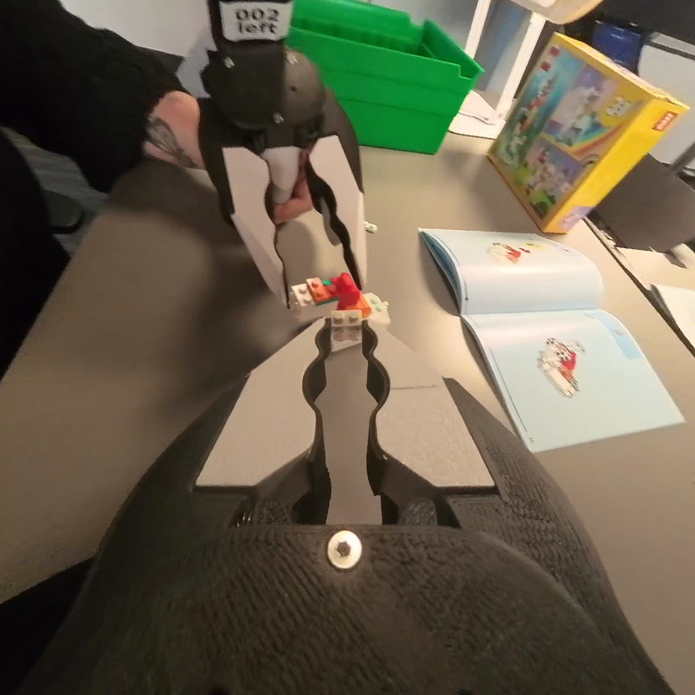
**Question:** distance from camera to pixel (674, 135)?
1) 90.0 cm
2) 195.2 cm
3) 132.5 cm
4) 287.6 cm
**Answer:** 4

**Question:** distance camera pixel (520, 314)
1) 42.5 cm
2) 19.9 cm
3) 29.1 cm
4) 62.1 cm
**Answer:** 3

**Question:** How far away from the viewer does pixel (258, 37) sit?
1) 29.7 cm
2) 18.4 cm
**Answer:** 2

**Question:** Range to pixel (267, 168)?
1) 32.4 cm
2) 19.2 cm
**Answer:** 2

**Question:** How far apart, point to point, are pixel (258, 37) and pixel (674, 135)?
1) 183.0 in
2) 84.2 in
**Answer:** 1

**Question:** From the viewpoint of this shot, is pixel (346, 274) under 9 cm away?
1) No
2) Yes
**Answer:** 1

